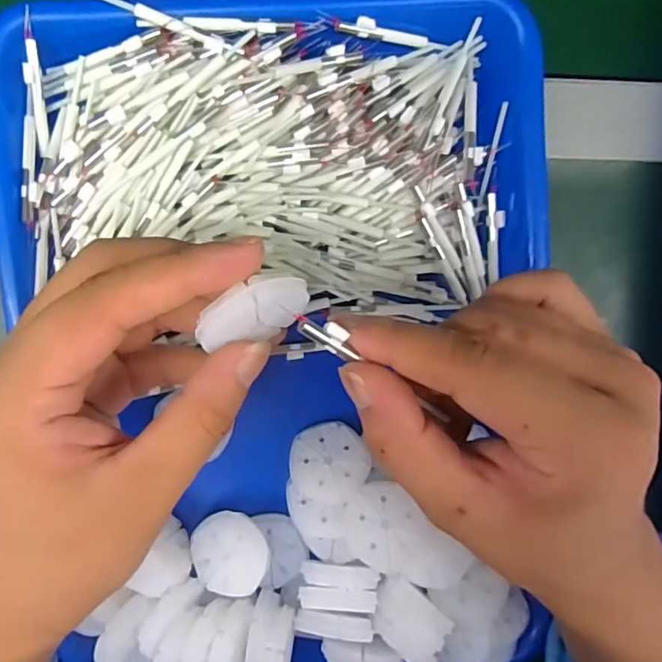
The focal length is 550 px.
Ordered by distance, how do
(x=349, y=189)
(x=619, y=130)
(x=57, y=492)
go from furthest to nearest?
(x=619, y=130) → (x=349, y=189) → (x=57, y=492)

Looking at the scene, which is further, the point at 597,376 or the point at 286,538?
the point at 286,538

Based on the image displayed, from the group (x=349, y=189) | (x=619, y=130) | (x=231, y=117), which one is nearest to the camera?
(x=231, y=117)

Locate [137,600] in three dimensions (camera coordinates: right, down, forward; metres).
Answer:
(-0.089, 0.123, 0.248)

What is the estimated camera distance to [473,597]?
0.277 meters

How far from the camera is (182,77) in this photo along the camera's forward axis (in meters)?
0.226

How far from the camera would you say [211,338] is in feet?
0.566

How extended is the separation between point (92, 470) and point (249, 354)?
6.0cm

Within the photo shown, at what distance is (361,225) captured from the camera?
0.263 meters

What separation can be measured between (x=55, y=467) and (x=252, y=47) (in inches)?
7.23

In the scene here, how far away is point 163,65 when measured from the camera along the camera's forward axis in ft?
0.750

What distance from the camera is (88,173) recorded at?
0.233m

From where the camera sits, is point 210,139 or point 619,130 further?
point 619,130

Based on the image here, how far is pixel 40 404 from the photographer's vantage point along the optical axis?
151mm

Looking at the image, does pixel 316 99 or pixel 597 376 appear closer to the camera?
pixel 597 376

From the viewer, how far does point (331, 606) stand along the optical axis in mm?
270

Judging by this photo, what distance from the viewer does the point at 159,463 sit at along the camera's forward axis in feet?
0.545

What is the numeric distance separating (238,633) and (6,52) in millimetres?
277

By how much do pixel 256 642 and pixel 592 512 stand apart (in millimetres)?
167

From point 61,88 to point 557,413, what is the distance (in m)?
0.237

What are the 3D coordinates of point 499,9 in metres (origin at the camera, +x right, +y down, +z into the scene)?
(0.074, -0.144, 0.253)

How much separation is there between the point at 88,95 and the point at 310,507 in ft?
0.710

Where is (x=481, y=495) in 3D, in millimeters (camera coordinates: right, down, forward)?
(48, 53, 187)
